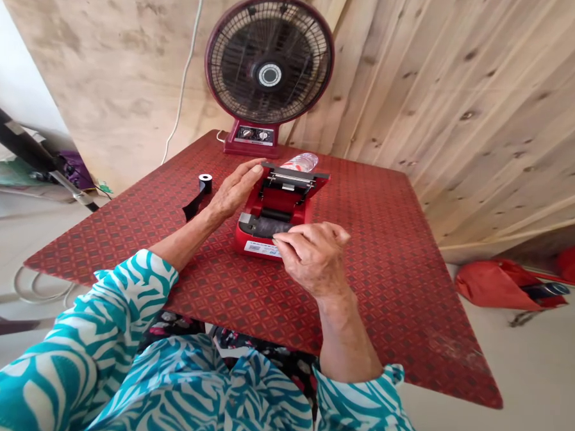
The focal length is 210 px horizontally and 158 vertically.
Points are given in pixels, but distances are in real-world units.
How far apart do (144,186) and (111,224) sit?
0.472 ft

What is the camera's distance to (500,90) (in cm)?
75.9

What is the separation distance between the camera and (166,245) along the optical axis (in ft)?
0.861

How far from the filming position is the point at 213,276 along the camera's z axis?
329 millimetres

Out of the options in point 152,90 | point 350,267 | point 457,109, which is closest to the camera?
point 350,267

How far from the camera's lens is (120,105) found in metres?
0.732

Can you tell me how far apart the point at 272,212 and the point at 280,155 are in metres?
0.375

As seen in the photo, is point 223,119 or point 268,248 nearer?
point 268,248

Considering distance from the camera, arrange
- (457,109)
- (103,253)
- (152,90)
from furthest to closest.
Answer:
1. (457,109)
2. (152,90)
3. (103,253)

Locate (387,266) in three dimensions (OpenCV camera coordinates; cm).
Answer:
(19.3, 13.5, 46.0)

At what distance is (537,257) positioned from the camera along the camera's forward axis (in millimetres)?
1947

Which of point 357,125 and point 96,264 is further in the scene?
point 357,125

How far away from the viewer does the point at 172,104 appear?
0.738m

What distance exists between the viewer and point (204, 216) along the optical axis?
29.3 cm

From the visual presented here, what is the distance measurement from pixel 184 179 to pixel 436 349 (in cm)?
63.0

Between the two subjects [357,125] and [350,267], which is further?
[357,125]

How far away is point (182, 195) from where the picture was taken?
1.433 feet

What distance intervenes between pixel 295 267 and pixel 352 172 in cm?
56.0

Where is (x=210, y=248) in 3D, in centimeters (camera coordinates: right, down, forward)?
(-14.4, 8.1, 36.2)

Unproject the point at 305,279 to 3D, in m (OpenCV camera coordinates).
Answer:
(0.019, 0.103, 0.258)

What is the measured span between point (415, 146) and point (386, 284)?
2.517 ft

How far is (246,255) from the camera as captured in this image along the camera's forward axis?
374 millimetres

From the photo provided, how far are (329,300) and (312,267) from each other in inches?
2.24
